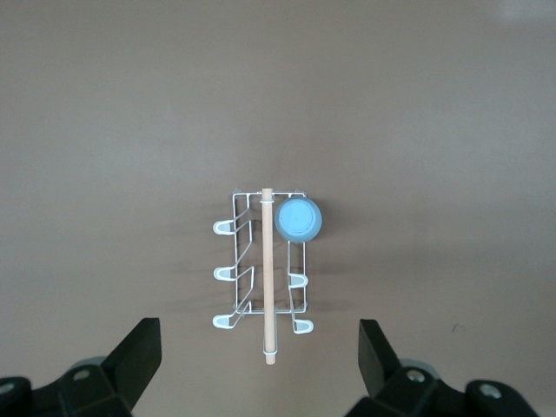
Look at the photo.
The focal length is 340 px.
[request] Which is farther from the spot the photo was taken from, the holder @ 224,273 or the spot at pixel 236,259?
[A] the spot at pixel 236,259
[B] the holder @ 224,273
[reply] A
[request] Tell me the distance from the camera to the cup @ 299,219.
[A] 30.3cm
[B] 47.2cm
[C] 73.5cm
[reply] B
[request] What distance is the spot at pixel 433,99 from the camera at?
[A] 61.2cm
[B] 39.0cm
[C] 24.9cm
[D] 95.9cm
[reply] A
[request] Along the viewing direction, how far away is the spot at pixel 320,129?
[A] 107.3cm
[B] 61.5cm
[C] 35.2cm
[reply] B
[request] From the camera, how far is the spot at pixel 307,121?
[A] 101.6cm
[B] 61.3cm
[reply] B
[request] Tell me the distance from the camera to the spot at pixel 327,315.
[A] 97.3cm
[B] 65.1cm
[reply] B
[request] What distance separates the holder @ 224,273 from the cup @ 299,219?
[A] 25.7cm
[B] 13.3cm
[reply] B
